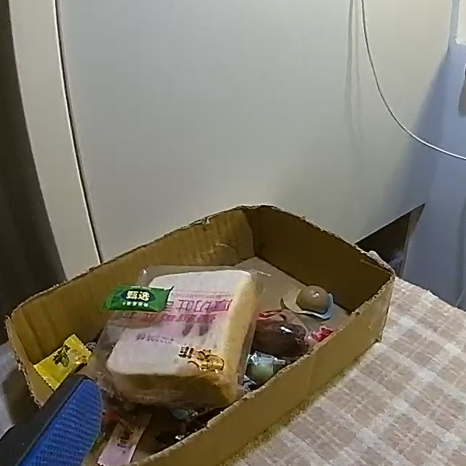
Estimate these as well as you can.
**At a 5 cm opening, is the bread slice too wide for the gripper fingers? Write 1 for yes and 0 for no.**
1

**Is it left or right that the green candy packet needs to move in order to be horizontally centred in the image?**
right

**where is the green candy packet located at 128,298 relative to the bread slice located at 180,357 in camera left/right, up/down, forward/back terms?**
left by 4.3 cm, then up by 3.0 cm, then forward by 3.6 cm

